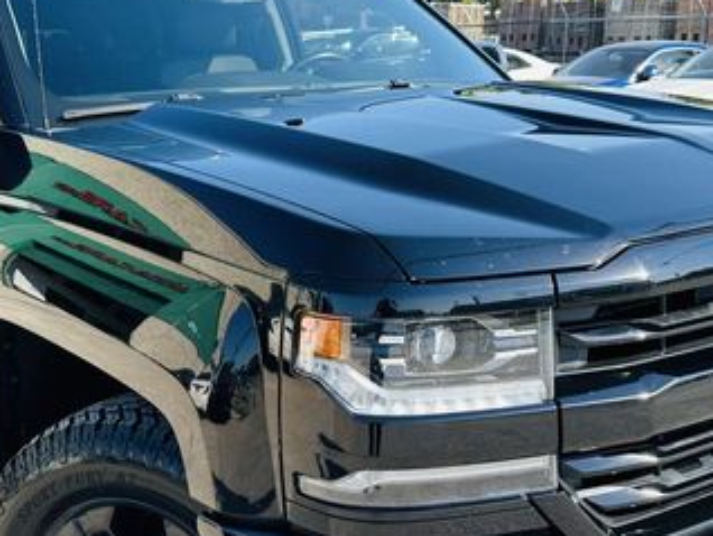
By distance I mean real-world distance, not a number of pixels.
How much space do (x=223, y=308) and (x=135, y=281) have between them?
272mm

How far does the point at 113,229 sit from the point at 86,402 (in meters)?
0.65

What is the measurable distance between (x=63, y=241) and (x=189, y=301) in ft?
1.59

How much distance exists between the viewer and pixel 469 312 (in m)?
1.53

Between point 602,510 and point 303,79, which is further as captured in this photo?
point 303,79

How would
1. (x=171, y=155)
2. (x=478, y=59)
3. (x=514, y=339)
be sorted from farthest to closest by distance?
(x=478, y=59)
(x=171, y=155)
(x=514, y=339)

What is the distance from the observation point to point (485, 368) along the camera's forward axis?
1559mm

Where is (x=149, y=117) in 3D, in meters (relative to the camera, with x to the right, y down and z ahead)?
(-0.47, -0.34, 2.35)

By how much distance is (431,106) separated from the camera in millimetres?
2511

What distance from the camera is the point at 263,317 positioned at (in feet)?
5.20

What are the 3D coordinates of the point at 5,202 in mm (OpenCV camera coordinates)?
(-783, -145, 2282)

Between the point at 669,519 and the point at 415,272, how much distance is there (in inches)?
26.1

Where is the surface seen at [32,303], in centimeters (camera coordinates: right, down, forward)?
(-68, 8, 215)

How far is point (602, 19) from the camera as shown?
2956 centimetres

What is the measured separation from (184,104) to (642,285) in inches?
50.9

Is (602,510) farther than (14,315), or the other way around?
(14,315)

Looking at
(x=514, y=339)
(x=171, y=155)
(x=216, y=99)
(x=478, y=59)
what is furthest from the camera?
(x=478, y=59)

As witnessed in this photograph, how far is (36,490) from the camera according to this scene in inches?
80.1

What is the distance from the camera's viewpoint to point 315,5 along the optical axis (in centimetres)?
330

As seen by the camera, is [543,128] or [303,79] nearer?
[543,128]

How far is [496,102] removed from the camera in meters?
2.61

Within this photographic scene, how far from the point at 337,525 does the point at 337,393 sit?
20 cm

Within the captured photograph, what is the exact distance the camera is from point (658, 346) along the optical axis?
66.0 inches
